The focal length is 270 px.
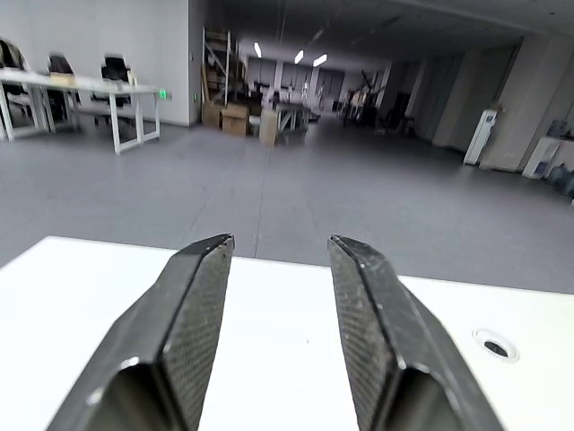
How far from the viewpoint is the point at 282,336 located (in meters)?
0.34

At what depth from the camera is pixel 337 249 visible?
82 millimetres

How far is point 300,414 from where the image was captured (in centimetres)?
26.9

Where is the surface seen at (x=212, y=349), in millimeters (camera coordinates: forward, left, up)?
(74, 20, -33)

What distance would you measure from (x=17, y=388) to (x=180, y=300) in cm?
32.2

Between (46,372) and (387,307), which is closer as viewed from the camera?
(387,307)

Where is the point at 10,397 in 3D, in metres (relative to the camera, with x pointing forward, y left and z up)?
(0.239, 0.252, -0.153)

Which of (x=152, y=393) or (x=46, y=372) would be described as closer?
(x=152, y=393)

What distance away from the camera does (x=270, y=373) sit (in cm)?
30.0

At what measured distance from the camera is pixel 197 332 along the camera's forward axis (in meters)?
0.07

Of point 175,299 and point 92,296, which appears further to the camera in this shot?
point 92,296

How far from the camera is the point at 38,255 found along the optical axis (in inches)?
15.90

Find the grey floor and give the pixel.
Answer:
(296, 198)

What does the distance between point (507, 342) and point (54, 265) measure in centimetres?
66.6

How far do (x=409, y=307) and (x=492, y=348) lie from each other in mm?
441

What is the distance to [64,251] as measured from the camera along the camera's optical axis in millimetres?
420

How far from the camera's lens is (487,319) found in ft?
1.42

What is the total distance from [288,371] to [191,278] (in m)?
0.28
